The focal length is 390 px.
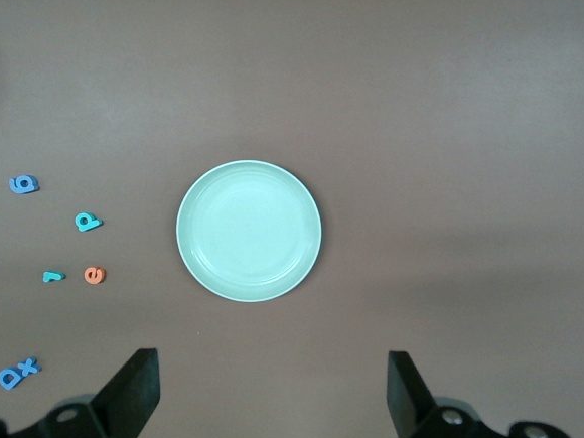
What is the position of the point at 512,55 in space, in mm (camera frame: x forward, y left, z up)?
(517, -300, 222)

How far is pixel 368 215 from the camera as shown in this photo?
55.6 cm

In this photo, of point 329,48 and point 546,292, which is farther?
point 546,292

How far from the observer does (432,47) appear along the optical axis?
51.9 cm

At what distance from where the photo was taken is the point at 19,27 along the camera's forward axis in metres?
0.53

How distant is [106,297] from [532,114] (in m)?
0.67

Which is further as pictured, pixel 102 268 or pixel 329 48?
pixel 102 268

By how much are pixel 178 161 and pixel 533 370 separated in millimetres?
617

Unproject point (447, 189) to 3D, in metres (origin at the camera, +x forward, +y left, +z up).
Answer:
(0.547, -0.221, 0.042)

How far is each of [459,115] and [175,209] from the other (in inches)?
16.56

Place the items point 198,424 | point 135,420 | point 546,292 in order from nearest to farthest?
point 135,420 → point 546,292 → point 198,424

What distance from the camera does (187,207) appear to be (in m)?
0.54

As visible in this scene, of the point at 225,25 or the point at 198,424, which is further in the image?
the point at 198,424

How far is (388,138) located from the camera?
0.54m

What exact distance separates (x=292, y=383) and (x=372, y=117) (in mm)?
413

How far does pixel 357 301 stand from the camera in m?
0.58

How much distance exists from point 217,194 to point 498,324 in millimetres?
459

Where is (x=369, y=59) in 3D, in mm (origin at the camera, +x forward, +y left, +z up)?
(523, -105, 216)

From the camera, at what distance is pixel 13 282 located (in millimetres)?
584

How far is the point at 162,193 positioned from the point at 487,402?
1.925 ft

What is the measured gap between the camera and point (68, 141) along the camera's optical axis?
1.806 feet

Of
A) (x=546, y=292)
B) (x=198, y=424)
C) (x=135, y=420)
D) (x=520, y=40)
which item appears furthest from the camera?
(x=198, y=424)

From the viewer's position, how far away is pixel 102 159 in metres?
0.55
